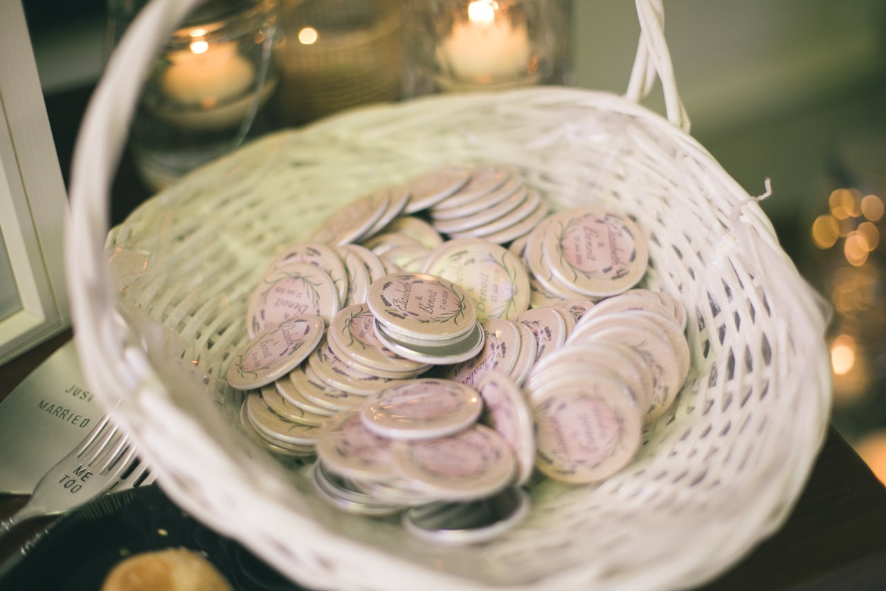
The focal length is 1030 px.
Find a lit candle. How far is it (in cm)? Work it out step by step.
Position in the image: (208, 84)
Opposite edges: (203, 129), (212, 43)
Apparent span = √((212 - 203)² + (129 - 43)²) = 86 px
Actual span ≈ 4.2 cm
Depth = focal length × actual span / apparent span = 1030 × 4.2 / 86 = 50.3 cm
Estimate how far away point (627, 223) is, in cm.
43.8
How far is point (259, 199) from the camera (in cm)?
46.3
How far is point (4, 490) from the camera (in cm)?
38.2
